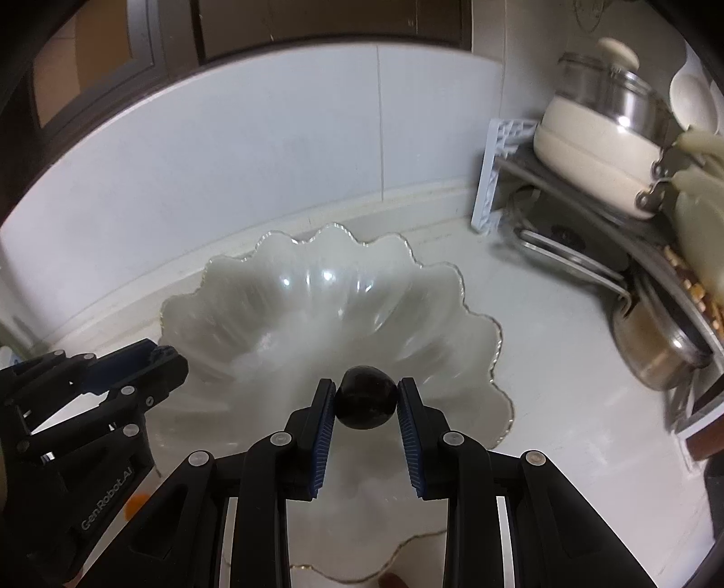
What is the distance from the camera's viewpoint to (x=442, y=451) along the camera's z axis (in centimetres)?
7.3

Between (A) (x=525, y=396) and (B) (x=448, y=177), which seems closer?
(A) (x=525, y=396)

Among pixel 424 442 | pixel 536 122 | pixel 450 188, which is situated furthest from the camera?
pixel 450 188

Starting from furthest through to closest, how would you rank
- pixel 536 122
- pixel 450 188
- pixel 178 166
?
pixel 450 188, pixel 536 122, pixel 178 166

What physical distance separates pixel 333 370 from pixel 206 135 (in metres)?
0.252

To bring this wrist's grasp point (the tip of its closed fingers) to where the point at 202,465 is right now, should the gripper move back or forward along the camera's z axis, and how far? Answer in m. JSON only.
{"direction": "back", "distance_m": 0.068}

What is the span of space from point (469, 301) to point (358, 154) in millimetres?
204

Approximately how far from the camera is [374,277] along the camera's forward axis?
0.840 feet

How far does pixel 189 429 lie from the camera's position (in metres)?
0.181

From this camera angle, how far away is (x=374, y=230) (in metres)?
0.346

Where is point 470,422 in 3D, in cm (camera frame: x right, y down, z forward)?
(6.8, 7.3, 16.3)

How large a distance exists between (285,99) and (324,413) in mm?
267

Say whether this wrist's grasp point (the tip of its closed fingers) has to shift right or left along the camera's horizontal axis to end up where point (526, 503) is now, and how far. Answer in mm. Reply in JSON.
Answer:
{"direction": "right", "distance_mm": 41}

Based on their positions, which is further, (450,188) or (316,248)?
(450,188)

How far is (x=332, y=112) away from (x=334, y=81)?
3.5 centimetres

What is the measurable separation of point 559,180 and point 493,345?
0.195 metres

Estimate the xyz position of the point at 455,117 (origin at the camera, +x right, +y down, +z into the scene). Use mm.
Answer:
(112, -243, 276)

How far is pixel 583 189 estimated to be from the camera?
19.1 cm

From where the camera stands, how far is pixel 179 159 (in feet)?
0.643

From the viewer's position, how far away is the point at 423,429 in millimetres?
84

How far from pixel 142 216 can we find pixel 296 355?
227 mm

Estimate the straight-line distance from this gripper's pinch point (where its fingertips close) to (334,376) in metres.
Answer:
0.108

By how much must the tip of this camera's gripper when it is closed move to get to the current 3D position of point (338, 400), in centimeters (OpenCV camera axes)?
(-1.3, 0.2, -1.4)

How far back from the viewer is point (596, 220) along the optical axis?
0.600 ft

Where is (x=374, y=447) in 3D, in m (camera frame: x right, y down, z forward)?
(0.006, 0.102, 0.191)

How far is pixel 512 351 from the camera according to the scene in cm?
24.6
